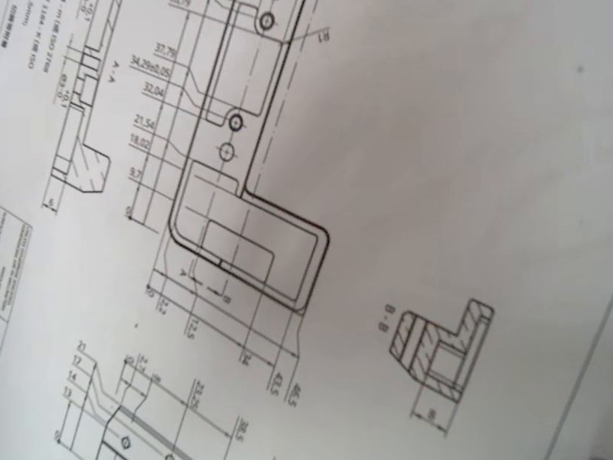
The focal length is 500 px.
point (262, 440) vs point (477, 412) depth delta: 0.02 m
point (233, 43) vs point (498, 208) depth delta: 0.03 m
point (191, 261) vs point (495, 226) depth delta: 0.03 m
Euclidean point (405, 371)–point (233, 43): 0.08 m
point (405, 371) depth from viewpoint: 0.11 m
